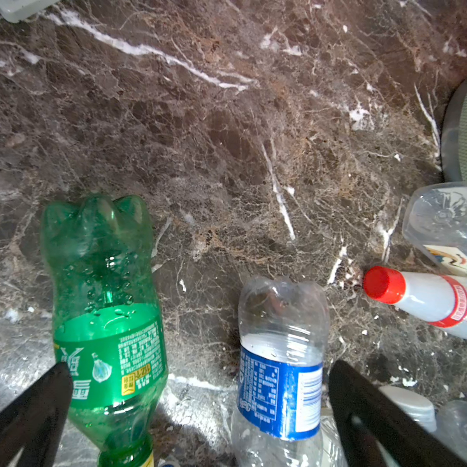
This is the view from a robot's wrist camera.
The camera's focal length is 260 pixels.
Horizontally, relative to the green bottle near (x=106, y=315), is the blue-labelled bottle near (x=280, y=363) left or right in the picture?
right

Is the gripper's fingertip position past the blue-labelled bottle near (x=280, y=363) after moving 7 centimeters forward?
yes

